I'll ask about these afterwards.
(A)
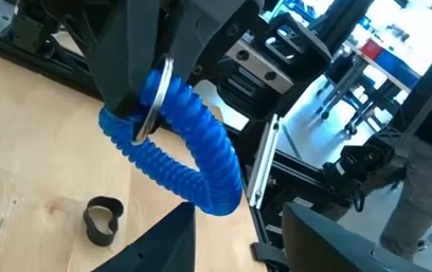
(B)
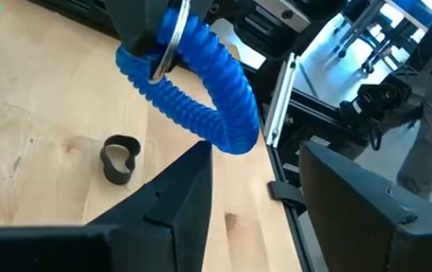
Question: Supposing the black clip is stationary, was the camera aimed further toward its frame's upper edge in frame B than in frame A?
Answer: No.

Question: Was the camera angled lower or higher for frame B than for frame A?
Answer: Lower.

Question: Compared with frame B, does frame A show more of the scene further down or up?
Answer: Up.

